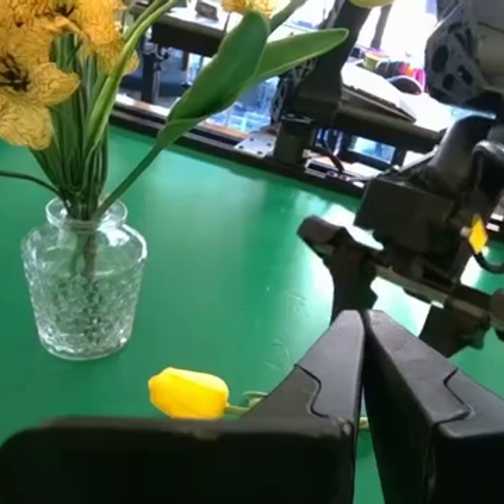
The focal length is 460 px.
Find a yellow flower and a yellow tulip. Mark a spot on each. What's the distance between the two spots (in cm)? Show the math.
Yellow flower: at (23, 84), depth ≈ 17.8 cm
Yellow tulip: at (188, 392), depth ≈ 26.2 cm
Difference in the image plane ≈ 15.3 cm
Depth difference = 26.2 - 17.8 = 8.4 cm
Distance = √(difference in the image plane² + depth difference²) = √(15.3² + 8.4²) = 17.5 cm
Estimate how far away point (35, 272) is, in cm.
26.4
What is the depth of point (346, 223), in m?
0.631
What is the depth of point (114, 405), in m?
0.287
